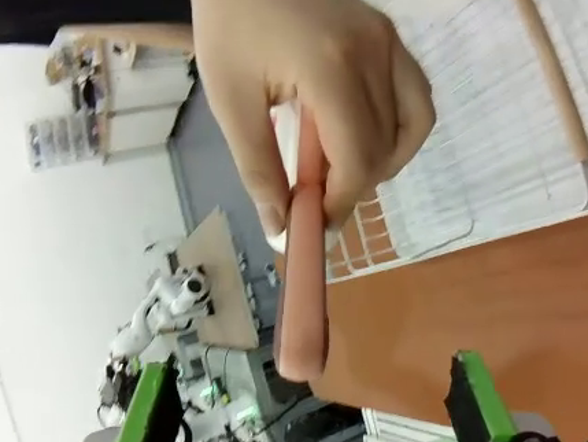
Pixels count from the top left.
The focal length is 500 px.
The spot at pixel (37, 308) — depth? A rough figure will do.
4.89 meters
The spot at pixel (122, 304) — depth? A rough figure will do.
5.38 meters
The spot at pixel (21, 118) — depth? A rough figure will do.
5.29 meters
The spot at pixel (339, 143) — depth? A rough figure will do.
0.23 meters
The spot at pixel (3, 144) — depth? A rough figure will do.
5.11 meters
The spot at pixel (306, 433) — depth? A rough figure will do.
2.35 meters
